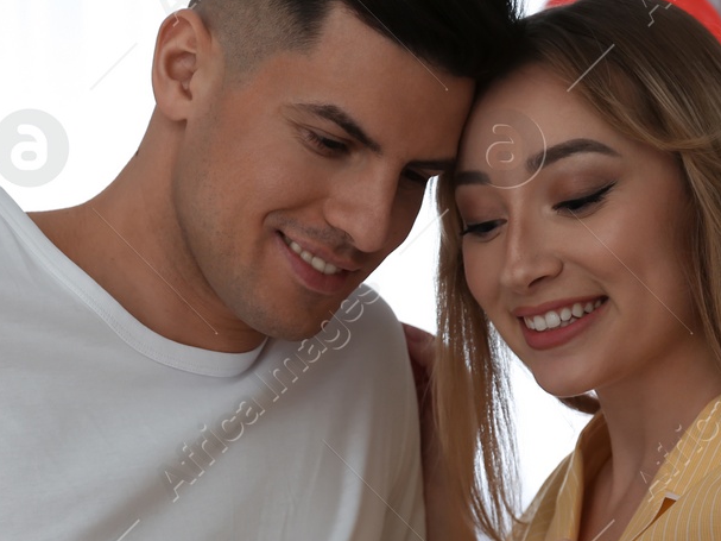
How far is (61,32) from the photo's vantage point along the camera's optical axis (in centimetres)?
340

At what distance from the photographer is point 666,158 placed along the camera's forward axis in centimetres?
119

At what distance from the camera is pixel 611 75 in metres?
1.18

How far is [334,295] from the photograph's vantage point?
121cm

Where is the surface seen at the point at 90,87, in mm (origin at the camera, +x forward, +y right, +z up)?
(3366, -631, 426)

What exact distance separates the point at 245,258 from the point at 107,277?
127 millimetres

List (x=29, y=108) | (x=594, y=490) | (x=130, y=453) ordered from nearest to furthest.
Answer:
(x=130, y=453), (x=594, y=490), (x=29, y=108)

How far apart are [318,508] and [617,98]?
1.37 ft

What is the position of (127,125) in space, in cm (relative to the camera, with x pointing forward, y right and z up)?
(336, -54, 34)

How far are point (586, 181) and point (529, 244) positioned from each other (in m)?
0.07

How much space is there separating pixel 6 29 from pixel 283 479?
7.99 feet

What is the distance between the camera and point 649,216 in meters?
1.18

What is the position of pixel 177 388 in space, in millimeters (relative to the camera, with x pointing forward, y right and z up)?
(1180, -152, -97)

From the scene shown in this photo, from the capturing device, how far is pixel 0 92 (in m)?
3.37

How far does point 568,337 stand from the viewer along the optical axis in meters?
1.20

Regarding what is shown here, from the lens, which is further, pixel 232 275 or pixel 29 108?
pixel 29 108

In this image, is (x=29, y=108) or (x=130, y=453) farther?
(x=29, y=108)

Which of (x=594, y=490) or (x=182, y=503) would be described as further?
(x=594, y=490)

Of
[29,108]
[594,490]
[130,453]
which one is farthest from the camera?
[29,108]

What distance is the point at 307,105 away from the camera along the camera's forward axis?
3.81 feet

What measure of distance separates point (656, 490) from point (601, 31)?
1.23ft

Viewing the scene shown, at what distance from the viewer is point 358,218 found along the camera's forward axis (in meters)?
1.16

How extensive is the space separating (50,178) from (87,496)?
6.67 ft
